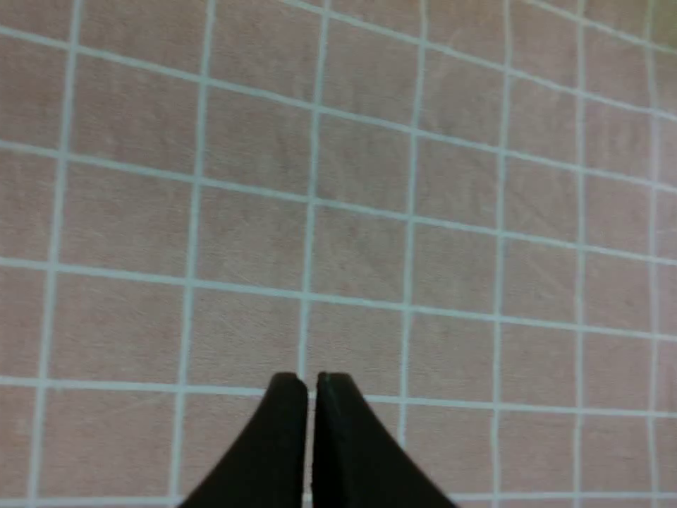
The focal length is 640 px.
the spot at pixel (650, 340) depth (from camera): 347 mm
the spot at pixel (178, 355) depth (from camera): 236 mm
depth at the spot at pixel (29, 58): 219 mm
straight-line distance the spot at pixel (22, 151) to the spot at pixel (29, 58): 33 mm
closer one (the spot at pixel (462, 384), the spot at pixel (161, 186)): the spot at pixel (161, 186)
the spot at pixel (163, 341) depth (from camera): 234 mm
